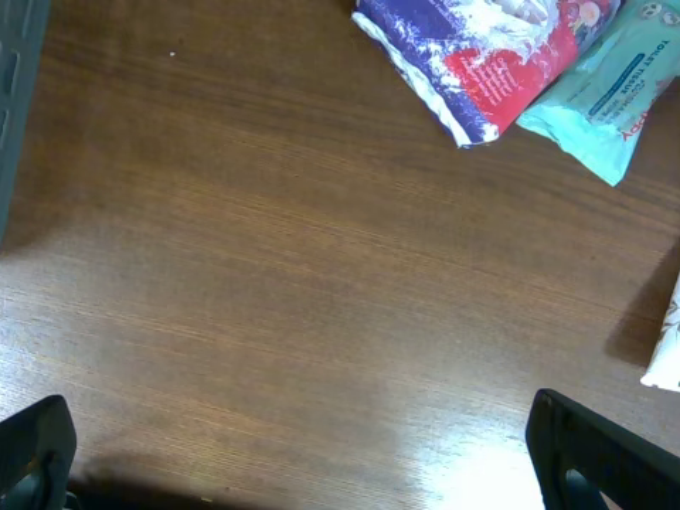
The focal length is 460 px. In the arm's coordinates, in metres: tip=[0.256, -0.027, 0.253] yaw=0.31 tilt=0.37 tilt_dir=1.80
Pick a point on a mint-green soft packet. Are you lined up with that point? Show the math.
Mint-green soft packet: pixel (660, 43)
Where the gripper would land: (292, 271)
Offset right in the picture ≈ 0.246 m
Offset up in the picture ≈ 0.161 m
Picture right, in the arm's axes = (cos(yaw), sin(yaw)) = (cos(0.31), sin(0.31)) = (0.952, 0.305)
Picture up, in the arm's axes = (-sin(yaw), cos(yaw)) = (-0.305, 0.952)
Move = offset right × picture right + offset up × picture up = 0.246 × (0.952, 0.305) + 0.161 × (-0.305, 0.952) = (0.185, 0.228) m
Target = tip + move = (0.256, -0.027) + (0.185, 0.228) = (0.441, 0.201) m
Distance to move = √(0.185² + 0.228²) = 0.294 m
Lined up (within 0.02 m)? 0.294 ≥ 0.02, so no
